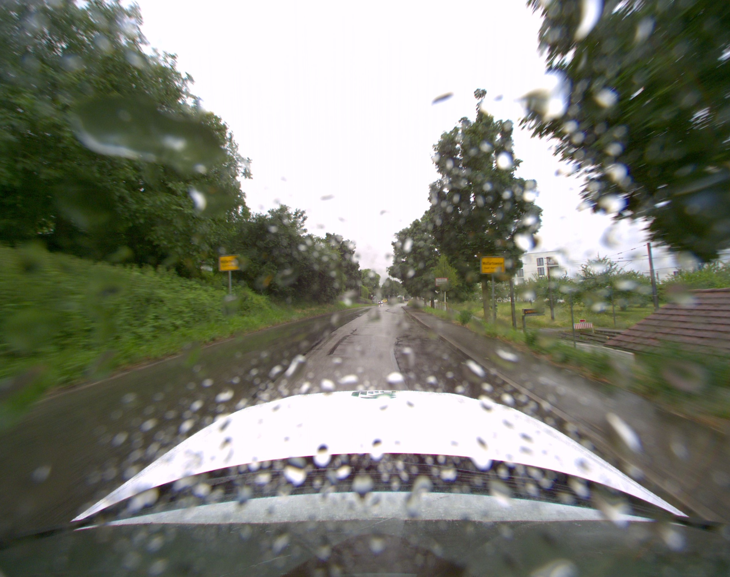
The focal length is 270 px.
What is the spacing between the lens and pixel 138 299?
281 inches

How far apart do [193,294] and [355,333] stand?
228 inches

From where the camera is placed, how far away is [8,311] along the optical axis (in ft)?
15.1

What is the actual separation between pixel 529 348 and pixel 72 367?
347 inches

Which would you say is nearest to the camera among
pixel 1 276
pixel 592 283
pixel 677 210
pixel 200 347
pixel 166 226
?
pixel 677 210

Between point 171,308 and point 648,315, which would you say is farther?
point 648,315

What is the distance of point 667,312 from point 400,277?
76.7 feet

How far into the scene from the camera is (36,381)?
13.7 ft

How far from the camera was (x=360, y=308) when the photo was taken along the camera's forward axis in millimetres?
49862

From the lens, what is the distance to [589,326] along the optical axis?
95.8 feet

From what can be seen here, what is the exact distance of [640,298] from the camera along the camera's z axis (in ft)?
111

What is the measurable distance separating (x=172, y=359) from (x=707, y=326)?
1439 cm

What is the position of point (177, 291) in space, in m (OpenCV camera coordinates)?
(-6.61, 0.14, 9.34)

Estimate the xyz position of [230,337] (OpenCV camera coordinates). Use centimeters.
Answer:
(-471, 169, 922)

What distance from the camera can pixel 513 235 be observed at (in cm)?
1216

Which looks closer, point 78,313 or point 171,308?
point 78,313

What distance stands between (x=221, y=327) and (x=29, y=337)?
4.80 metres

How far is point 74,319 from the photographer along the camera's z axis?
17.8 feet

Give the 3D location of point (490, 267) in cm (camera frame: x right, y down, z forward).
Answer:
(468, -75, 1061)

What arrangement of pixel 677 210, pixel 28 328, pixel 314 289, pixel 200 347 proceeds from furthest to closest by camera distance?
pixel 314 289, pixel 200 347, pixel 28 328, pixel 677 210

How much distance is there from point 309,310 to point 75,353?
15.5 m

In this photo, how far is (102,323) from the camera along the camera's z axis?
593 centimetres
